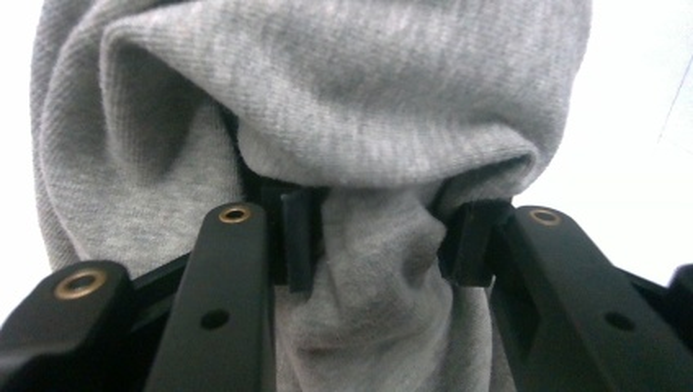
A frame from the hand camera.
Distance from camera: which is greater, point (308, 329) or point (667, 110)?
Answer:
That would be point (667, 110).
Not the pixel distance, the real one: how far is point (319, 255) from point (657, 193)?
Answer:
208 millimetres
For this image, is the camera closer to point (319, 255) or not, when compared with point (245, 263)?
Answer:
no
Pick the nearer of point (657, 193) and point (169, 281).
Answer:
It's point (169, 281).
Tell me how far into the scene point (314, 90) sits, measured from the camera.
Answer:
70 millimetres from the camera.
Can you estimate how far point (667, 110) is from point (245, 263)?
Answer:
Looks like 262 millimetres.
